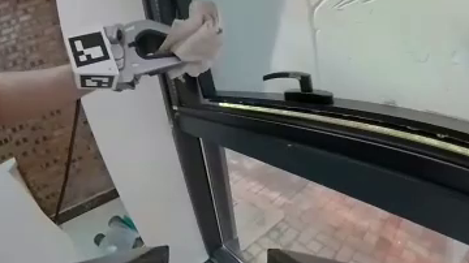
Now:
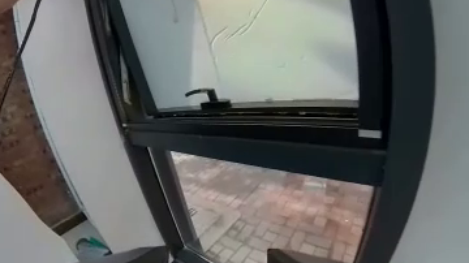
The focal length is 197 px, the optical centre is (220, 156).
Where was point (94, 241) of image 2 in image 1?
[127, 221]
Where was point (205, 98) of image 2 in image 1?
[294, 85]
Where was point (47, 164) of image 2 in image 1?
[87, 136]
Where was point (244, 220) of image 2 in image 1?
[287, 222]
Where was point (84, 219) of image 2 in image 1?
[117, 196]
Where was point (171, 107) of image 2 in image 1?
[238, 91]
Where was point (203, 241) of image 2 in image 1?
[242, 240]
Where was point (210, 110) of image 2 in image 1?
[297, 103]
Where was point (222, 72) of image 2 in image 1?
[324, 52]
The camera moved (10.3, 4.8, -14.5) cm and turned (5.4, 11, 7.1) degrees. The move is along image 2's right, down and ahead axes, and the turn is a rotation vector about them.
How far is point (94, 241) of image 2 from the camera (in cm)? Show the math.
Same point in image 1: (127, 221)
Lens distortion: too large to triangulate
Estimated depth ≈ 130.3 cm
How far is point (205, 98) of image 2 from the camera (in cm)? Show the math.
Same point in image 1: (294, 85)
Lens distortion: too large to triangulate
Estimated depth ≈ 59.8 cm
